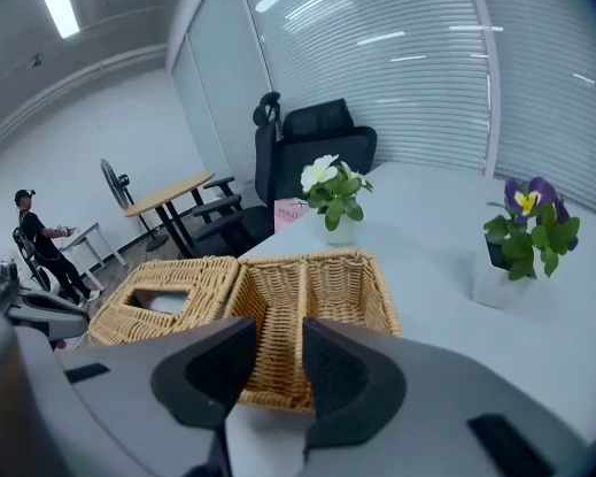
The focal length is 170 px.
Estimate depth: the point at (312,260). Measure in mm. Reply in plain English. From where the picture was taken, the point at (312,260) is about 174 millimeters away.
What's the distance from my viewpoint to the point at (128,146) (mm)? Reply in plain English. The z-distance from the camera to the point at (128,146) is 1657 millimeters.
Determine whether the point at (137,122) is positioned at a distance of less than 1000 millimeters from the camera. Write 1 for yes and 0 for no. 0
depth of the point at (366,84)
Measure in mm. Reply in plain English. The distance from the camera to the point at (366,84) is 553 millimeters.
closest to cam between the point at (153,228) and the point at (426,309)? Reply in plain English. The nearer to the camera, of the point at (153,228) and the point at (426,309), is the point at (426,309).
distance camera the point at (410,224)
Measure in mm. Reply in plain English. The estimated depth of the point at (410,224) from the camera is 323 millimeters.
